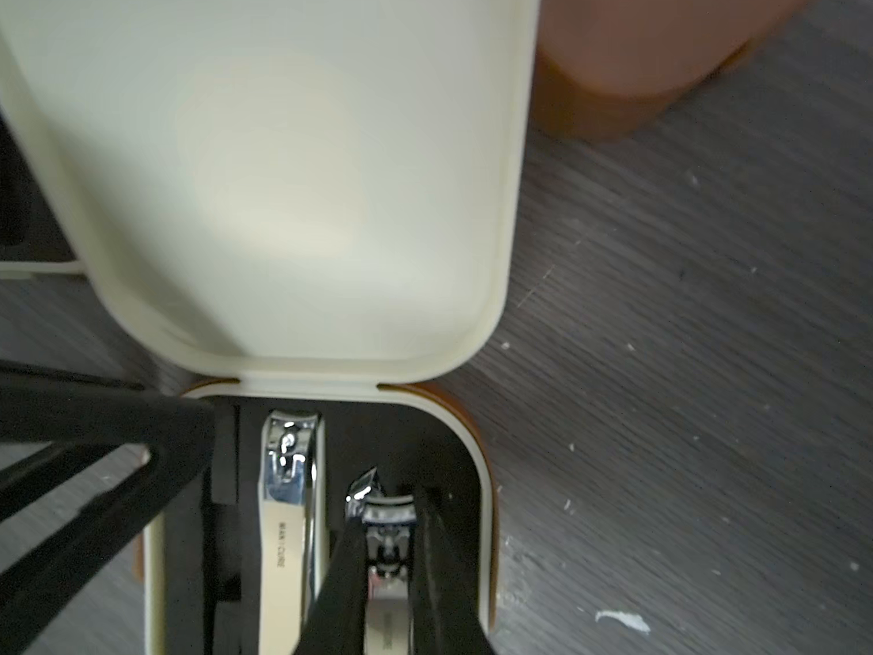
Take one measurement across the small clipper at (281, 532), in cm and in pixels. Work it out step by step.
True size ~ 1.8 cm
Edge pixels: (260, 532), (320, 532)
Apparent size = 320 - 260 = 60 px
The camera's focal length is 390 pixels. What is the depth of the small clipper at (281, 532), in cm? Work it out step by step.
Distance from the camera = focal length * true size / apparent size = 390 * 1.8 / 60 = 11.7 cm
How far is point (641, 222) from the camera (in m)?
0.117
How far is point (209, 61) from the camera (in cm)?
7.1
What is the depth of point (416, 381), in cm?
11.0
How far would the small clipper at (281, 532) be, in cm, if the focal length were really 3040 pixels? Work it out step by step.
Distance from the camera = focal length * true size / apparent size = 3040 * 1.8 / 60 = 91.2 cm
